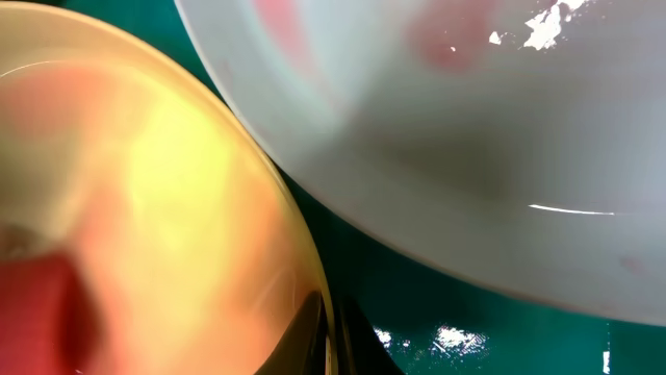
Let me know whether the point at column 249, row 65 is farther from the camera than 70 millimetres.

yes

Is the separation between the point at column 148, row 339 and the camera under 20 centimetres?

yes

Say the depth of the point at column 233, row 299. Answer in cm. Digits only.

11.3

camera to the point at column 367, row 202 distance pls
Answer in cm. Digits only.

9.7

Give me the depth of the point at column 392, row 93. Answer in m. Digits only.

0.096

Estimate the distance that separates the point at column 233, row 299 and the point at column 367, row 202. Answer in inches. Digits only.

2.2

